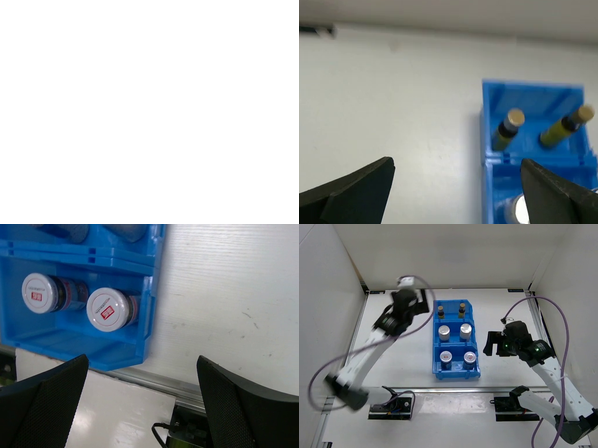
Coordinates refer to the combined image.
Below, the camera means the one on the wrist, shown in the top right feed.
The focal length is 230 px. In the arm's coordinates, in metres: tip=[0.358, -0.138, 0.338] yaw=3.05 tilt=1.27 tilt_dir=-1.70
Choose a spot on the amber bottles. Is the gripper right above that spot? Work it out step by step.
Amber bottles: at (508, 128)
Going straight down, the gripper lands at: (439, 207)
Error right in the image ≈ 0.103 m
Error up in the image ≈ 0.115 m
Image right, in the arm's axes = (cos(yaw), sin(yaw)) = (cos(3.05), sin(3.05)) = (-0.996, 0.091)
Image up, in the arm's axes = (-sin(yaw), cos(yaw)) = (-0.091, -0.996)
Move = error right · image right + error up · image up = 0.103 · (-0.996, 0.091) + 0.115 · (-0.091, -0.996) = (-0.113, -0.105) m
New position = tip + move = (0.358, -0.138) + (-0.113, -0.105) = (0.245, -0.243) m
Distance to move = √((-0.113)² + (-0.105)²) = 0.154 m
Lined up (within 0.02 m)? 0.154 ≥ 0.02, so no
